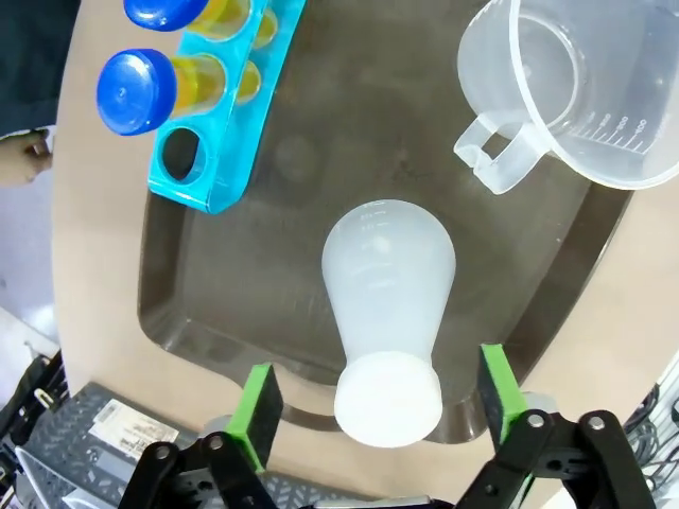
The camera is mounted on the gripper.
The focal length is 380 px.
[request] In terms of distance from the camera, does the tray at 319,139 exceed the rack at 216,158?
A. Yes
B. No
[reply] A. Yes
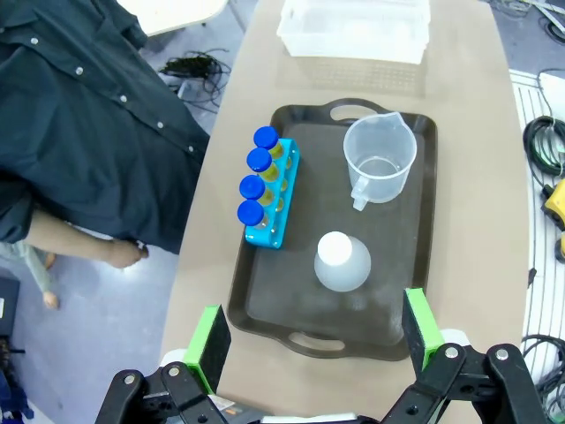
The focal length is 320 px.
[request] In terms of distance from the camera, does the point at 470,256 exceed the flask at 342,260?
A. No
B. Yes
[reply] B. Yes
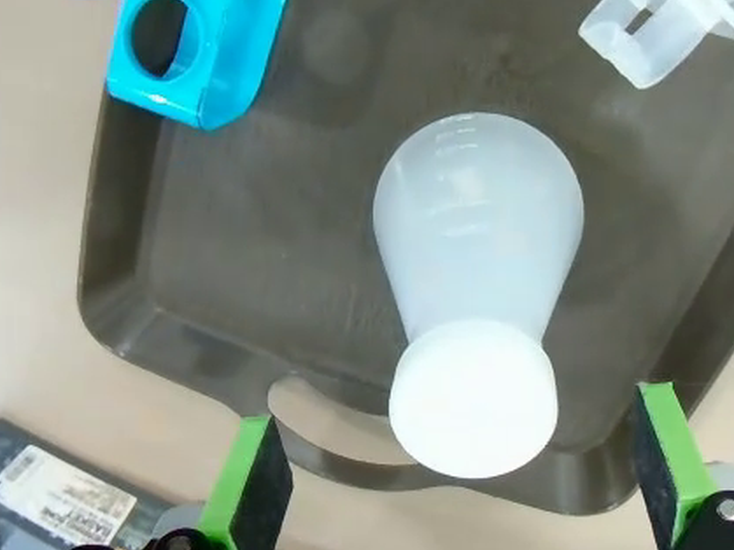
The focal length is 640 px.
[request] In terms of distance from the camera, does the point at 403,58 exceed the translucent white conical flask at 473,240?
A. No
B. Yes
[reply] B. Yes
